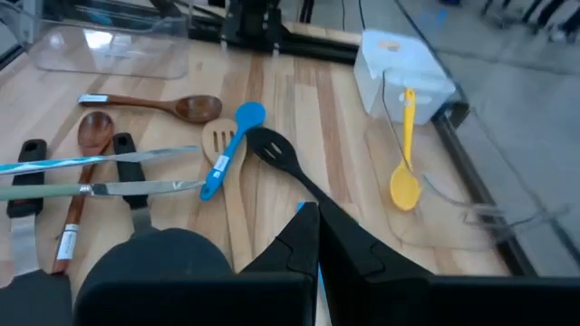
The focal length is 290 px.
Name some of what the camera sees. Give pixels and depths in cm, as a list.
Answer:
- blue spoon [234,144]: 40.9 cm

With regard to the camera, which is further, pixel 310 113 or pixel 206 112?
pixel 310 113

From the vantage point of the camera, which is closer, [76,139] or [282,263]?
[282,263]

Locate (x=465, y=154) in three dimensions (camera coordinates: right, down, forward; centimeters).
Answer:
(29.4, -1.7, 49.2)

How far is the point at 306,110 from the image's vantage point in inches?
20.31

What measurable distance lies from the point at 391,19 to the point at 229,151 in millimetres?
3561

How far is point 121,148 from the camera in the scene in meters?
0.369

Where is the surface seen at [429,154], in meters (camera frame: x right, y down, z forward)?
(0.236, -0.017, 0.499)

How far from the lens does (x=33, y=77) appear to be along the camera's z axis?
17.47 inches

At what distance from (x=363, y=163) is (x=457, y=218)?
0.497 feet

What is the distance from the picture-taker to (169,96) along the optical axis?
47.4 centimetres

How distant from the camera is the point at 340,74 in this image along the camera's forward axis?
24.56 inches

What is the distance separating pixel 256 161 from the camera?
416 mm

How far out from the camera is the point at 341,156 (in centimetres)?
45.5

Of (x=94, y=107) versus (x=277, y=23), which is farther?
(x=277, y=23)

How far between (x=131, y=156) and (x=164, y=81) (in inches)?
7.59

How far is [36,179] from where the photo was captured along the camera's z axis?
318mm

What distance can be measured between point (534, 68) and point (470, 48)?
2.274ft
